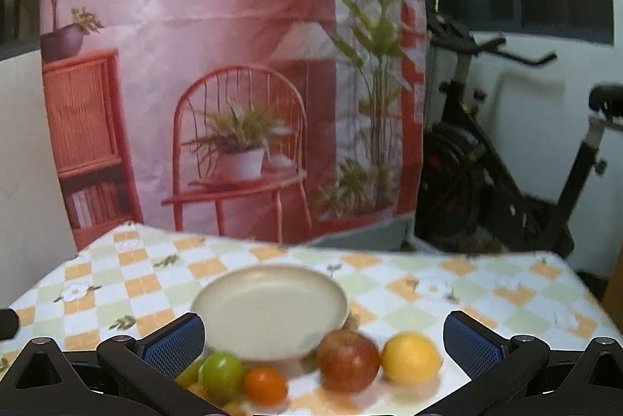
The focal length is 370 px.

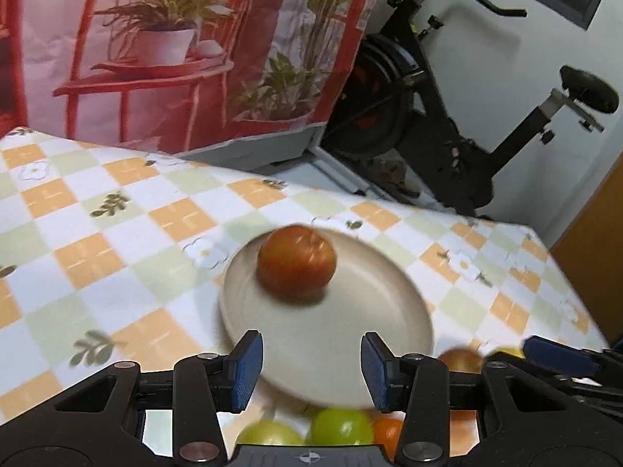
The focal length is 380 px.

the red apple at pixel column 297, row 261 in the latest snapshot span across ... 0.067m
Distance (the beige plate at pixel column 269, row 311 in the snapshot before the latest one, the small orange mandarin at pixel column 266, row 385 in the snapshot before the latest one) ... 0.152m
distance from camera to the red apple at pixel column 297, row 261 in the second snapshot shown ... 0.322m
